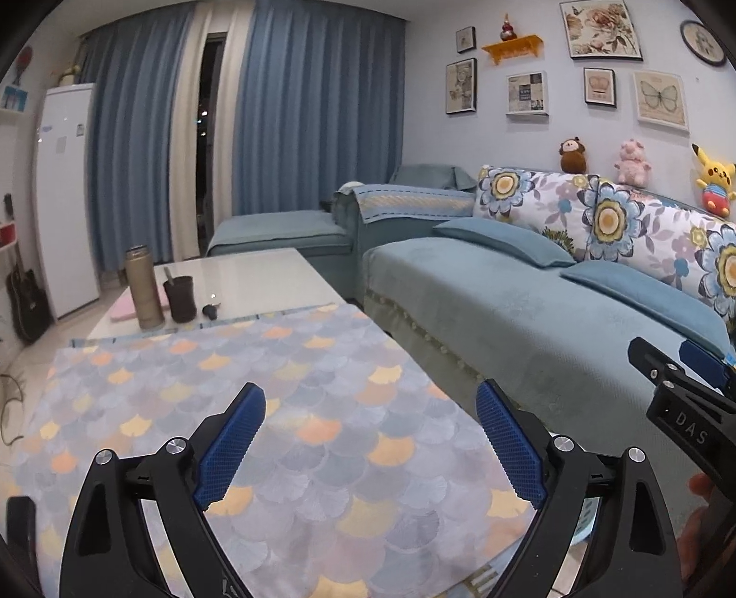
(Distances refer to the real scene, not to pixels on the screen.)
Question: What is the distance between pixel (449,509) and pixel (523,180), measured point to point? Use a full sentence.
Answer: Pixel (523,180) lies at a distance from pixel (449,509) of about 52.3 inches.

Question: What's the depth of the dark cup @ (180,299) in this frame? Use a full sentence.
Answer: The depth at the dark cup @ (180,299) is 21.5 inches.

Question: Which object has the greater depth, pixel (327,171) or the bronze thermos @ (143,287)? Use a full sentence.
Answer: Of pixel (327,171) and the bronze thermos @ (143,287), the one farther from the camera is pixel (327,171).

